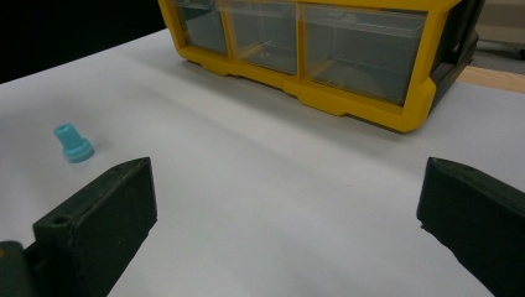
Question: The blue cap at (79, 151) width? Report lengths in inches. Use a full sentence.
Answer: The breadth of the blue cap at (79, 151) is about 0.9 inches.

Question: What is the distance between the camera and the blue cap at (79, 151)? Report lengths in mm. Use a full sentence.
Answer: The blue cap at (79, 151) sits 274 millimeters from the camera.

